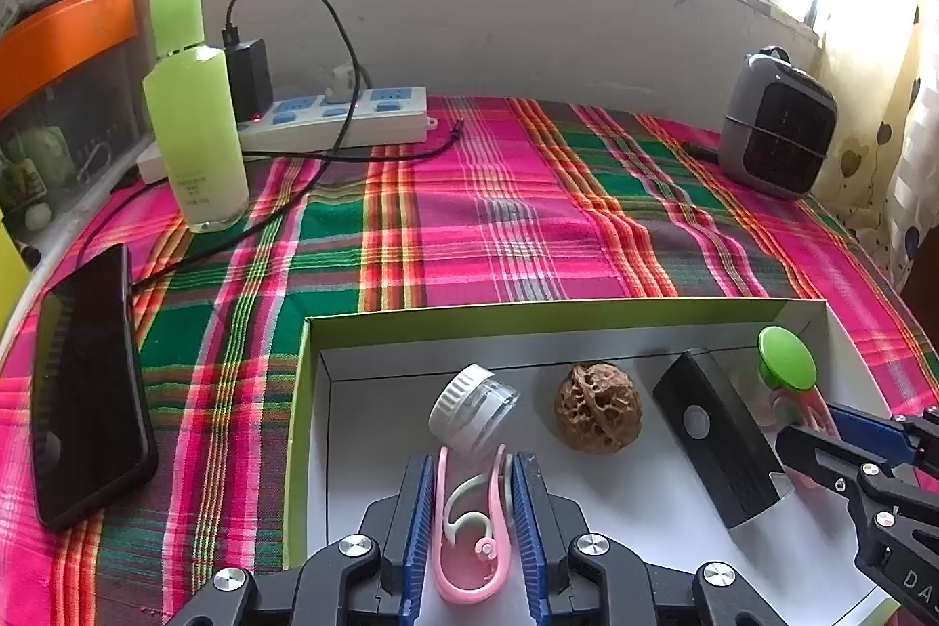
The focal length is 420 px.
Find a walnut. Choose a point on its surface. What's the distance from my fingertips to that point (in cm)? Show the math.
Where the fingertips would meet: at (469, 467), depth ≈ 13.1 cm
Walnut: at (597, 404), depth ≈ 12.6 cm
Ahead = object depth − fingertip depth = 12.6 − 13.1 = -0.5 cm
Right of the fingertips ≈ 4.0 cm
Down from the fingertips ≈ -2.0 cm
Distance = √(ahead² + right² + down²) = √((-0.5)² + 4.0² + (-2.0)²) = 4.5 cm
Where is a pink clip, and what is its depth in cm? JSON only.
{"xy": [484, 563], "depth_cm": 10.2}
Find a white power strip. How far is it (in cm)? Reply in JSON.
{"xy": [386, 114], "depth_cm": 26.3}
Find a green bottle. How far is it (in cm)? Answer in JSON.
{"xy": [186, 89], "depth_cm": 14.3}
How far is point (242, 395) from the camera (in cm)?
14.7
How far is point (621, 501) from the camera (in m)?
0.131
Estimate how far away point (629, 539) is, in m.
0.123
